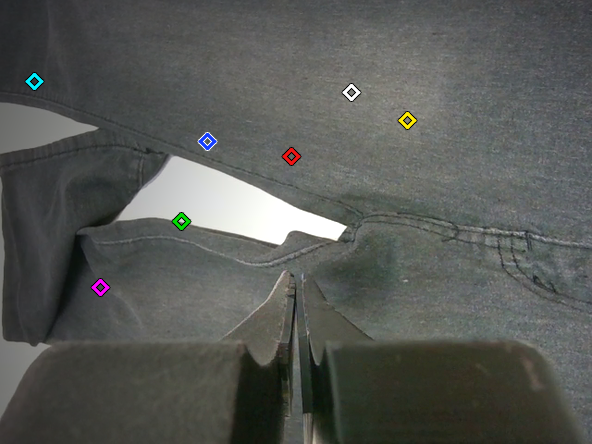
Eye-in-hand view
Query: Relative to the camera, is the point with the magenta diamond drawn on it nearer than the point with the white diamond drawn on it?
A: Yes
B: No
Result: B
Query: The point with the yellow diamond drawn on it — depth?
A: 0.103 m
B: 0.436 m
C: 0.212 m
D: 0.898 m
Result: C
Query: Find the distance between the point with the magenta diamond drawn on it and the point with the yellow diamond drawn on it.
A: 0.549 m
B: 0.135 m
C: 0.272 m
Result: C
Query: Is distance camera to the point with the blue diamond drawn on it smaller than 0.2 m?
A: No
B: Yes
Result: A
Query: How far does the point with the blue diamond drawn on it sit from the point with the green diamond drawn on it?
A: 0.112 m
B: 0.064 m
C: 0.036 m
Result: B
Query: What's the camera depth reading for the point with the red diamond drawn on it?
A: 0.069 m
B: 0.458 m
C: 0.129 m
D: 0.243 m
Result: D
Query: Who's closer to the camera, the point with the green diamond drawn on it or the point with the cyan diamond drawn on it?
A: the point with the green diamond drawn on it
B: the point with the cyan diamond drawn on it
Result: A
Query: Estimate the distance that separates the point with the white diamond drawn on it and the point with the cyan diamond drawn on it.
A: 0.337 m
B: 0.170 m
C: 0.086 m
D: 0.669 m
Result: A
